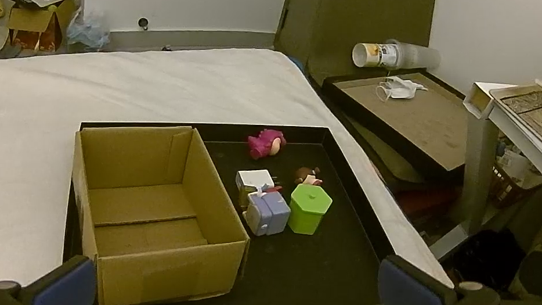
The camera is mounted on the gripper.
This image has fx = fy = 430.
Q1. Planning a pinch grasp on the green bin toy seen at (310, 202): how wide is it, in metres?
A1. roughly 0.046 metres

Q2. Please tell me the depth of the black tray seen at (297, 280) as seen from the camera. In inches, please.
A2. Roughly 20.3 inches from the viewpoint.

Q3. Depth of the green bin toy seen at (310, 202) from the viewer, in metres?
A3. 0.560 metres, roughly.

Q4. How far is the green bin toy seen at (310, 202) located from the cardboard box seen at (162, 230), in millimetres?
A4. They're about 194 millimetres apart.

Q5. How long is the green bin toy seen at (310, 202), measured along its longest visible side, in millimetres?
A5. Probably 66 millimetres.

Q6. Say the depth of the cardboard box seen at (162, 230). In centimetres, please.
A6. Somewhere near 52.3 centimetres.

